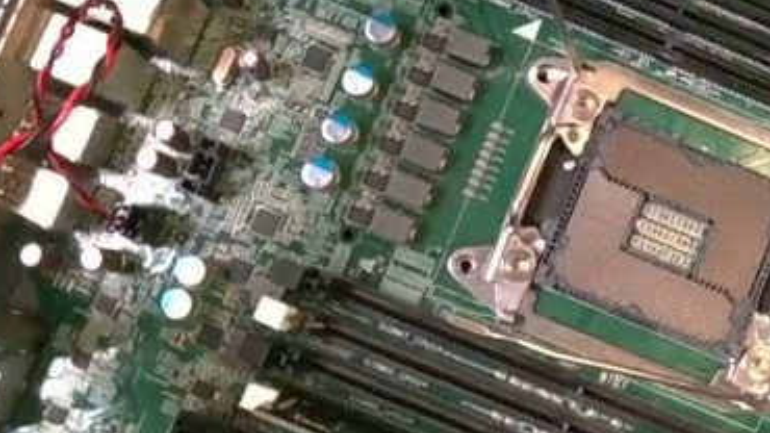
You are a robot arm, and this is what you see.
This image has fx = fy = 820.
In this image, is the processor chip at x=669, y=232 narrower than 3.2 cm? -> no
